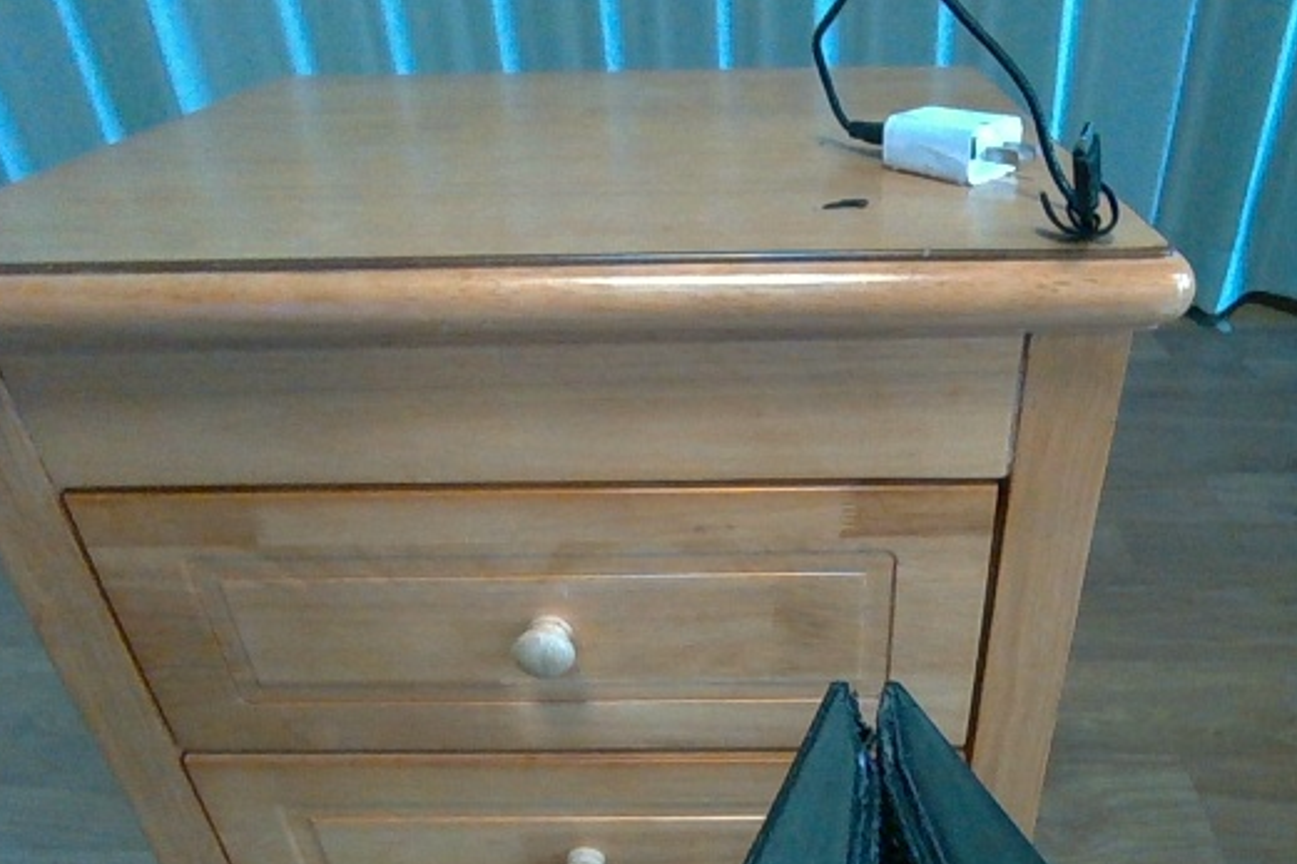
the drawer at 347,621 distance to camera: 420 mm
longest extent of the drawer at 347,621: 367 mm
